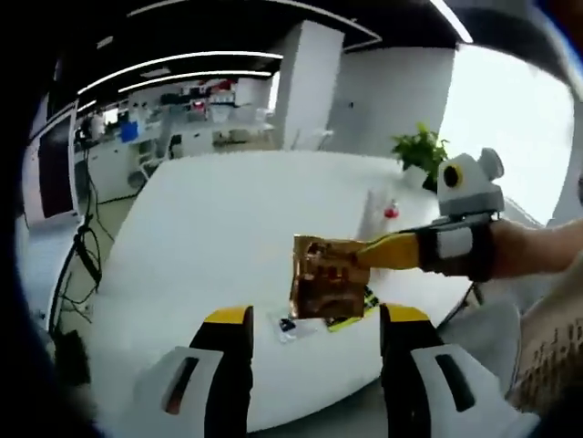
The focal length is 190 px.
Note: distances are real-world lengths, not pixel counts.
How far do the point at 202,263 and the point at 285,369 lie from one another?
0.260m

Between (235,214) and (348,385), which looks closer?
(348,385)

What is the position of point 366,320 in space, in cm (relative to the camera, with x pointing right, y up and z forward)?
(9.9, -17.0, 30.1)

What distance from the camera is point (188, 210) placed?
486 mm

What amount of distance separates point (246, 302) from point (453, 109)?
2809 mm

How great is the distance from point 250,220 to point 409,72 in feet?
9.991

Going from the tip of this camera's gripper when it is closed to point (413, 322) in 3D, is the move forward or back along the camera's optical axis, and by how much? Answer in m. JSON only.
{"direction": "back", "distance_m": 0.046}

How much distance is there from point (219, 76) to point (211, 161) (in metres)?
4.720

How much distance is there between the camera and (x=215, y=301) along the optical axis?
28.4cm

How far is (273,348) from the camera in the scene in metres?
0.240

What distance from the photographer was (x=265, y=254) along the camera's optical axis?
0.404 meters

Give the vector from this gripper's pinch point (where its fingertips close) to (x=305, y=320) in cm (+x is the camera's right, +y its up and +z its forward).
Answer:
(-0.6, -10.8, 16.5)

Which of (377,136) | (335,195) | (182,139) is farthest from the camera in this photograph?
(377,136)

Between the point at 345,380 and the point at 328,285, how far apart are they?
0.196 m

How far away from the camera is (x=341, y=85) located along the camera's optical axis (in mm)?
2853

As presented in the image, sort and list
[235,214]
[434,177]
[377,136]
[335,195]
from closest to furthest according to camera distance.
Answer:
[235,214], [335,195], [434,177], [377,136]

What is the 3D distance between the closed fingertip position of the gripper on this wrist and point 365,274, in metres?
0.052

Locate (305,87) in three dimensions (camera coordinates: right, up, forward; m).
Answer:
(-0.074, 1.974, 2.276)

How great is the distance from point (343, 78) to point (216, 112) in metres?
2.308

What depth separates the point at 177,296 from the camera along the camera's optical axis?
0.268m

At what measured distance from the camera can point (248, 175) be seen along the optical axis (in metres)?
0.754

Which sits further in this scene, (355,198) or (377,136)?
(377,136)

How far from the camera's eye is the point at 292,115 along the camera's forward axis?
2.482m

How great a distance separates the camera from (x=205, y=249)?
1.246ft

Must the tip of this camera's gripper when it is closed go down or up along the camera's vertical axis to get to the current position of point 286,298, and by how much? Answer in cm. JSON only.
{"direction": "down", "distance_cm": 8.1}

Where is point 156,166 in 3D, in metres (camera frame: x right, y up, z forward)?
(-1.588, 0.591, 1.439)

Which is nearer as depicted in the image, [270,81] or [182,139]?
[182,139]
